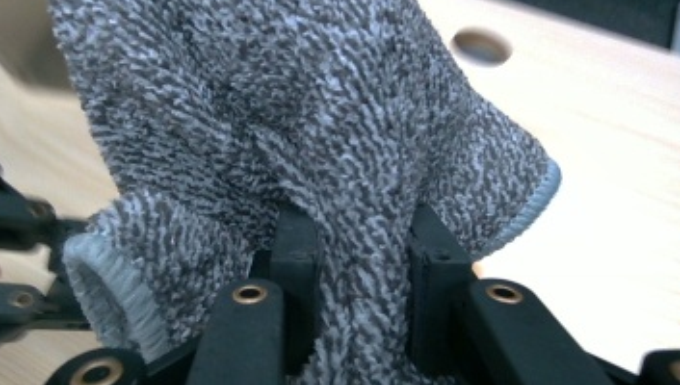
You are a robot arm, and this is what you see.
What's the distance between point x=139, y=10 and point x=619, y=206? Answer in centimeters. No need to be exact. roughly 30 centimeters
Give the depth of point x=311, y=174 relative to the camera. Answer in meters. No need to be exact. Somewhere near 0.09 meters.
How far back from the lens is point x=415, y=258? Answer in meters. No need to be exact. The camera is 0.08 meters from point x=415, y=258.
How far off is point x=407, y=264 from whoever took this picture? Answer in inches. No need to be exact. 3 inches or so.
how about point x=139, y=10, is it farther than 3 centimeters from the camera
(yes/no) yes
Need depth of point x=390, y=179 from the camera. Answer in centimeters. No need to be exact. Roughly 9 centimeters.
